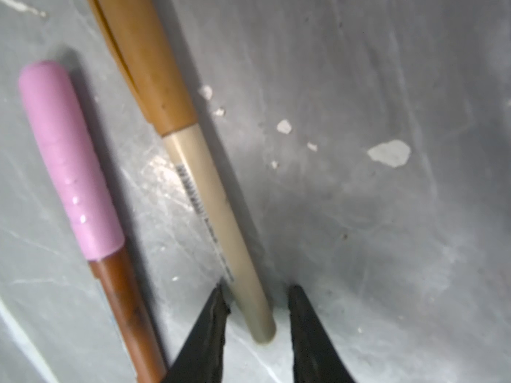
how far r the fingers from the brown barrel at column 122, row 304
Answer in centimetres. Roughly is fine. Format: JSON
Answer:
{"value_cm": 5}
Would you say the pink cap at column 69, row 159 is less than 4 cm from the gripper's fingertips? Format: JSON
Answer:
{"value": false}
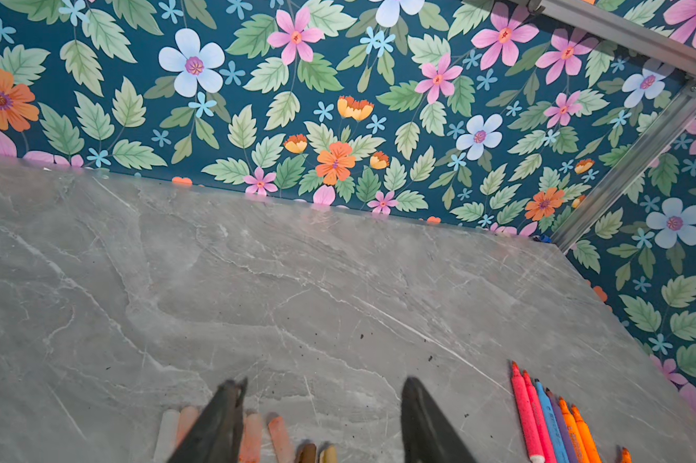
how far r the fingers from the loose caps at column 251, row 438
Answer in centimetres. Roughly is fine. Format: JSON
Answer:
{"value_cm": 30}
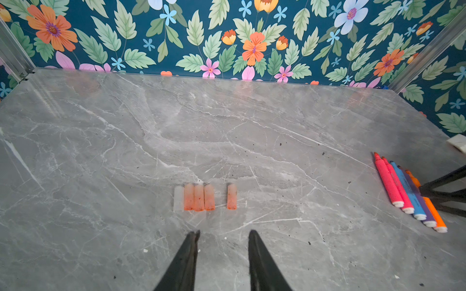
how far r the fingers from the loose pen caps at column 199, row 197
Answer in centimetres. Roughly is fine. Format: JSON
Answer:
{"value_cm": 16}
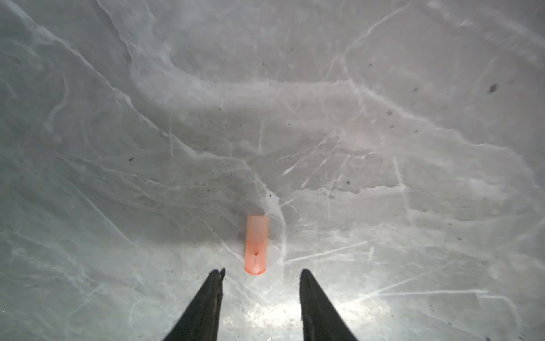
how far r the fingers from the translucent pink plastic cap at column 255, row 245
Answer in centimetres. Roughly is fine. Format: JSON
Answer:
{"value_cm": 4}
